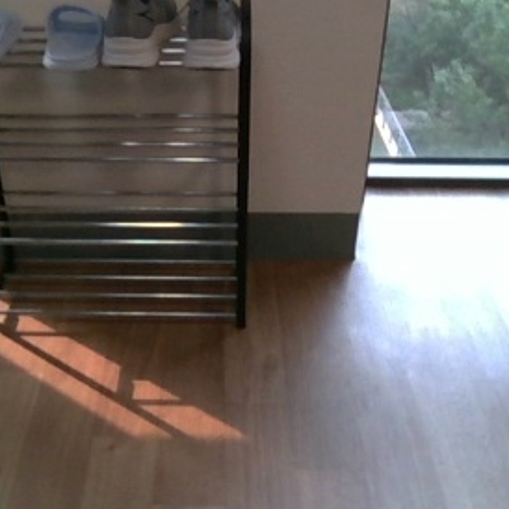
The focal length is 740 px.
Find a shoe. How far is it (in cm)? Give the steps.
Location: (142, 13)
Edges: (106, 20), (177, 20)
Apparent size = 177 - 106 = 71 px
Physical size ≈ 11.0 cm
Depth = focal length × physical size / apparent size = 740 × 11.0 / 71 = 114.6 cm
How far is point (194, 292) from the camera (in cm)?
139.2
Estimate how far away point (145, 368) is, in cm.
123.6
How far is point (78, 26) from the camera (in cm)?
117.8
